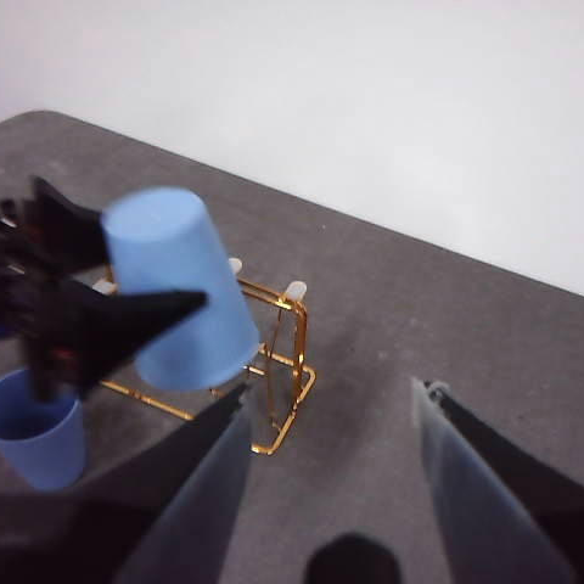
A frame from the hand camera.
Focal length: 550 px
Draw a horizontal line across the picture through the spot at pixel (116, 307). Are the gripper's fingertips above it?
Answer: no
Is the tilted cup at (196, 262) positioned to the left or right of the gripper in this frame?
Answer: left
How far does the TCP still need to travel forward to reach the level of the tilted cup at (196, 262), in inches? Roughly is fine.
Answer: 8 in
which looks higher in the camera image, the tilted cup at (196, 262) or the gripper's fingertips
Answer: the tilted cup at (196, 262)
